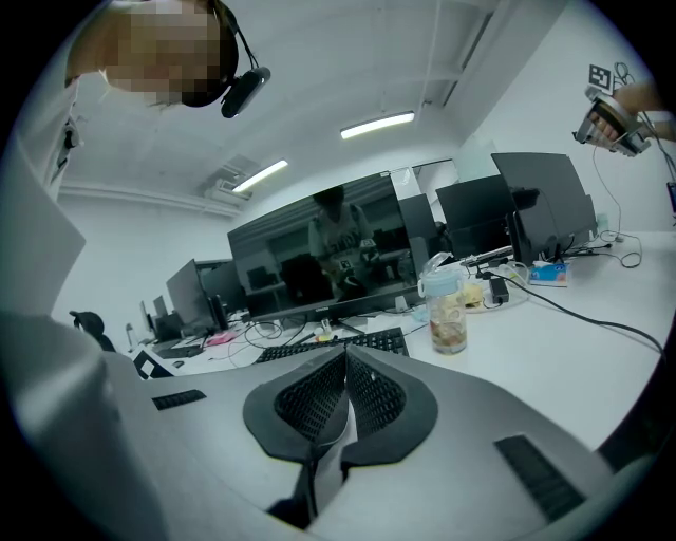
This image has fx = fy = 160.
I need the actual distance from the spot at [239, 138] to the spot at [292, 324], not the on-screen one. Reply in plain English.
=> It comes to 3.34 m.
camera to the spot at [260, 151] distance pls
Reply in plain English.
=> 2.57 m, roughly.
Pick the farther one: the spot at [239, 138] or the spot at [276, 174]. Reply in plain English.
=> The spot at [276, 174], it's more distant.
